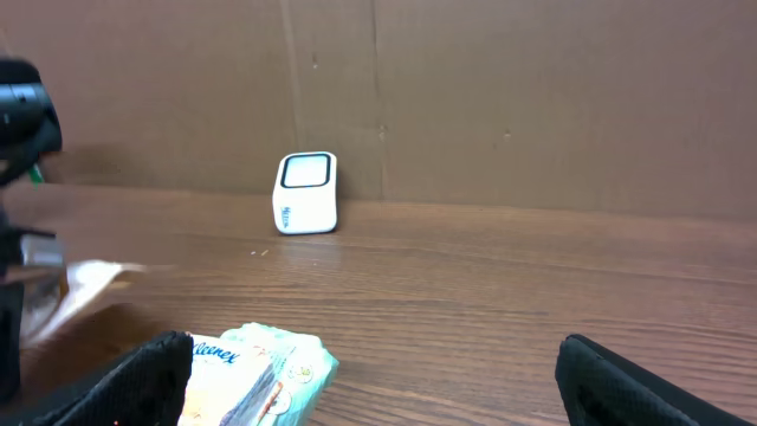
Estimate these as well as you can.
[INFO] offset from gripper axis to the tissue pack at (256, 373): 5.2 centimetres to the left, 6.3 centimetres down.
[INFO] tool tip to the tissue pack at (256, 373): 9.6 centimetres.
